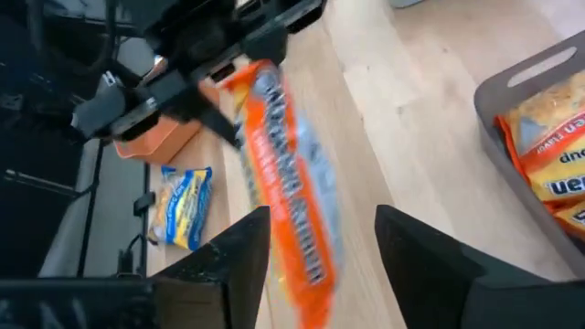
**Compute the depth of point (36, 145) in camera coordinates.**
89.6 in

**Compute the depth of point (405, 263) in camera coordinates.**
3.2 in

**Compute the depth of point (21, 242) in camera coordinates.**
80.9 in

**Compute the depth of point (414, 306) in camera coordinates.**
3.1 in

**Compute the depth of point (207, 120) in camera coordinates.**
7.7 in

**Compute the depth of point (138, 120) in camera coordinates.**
8.0 in

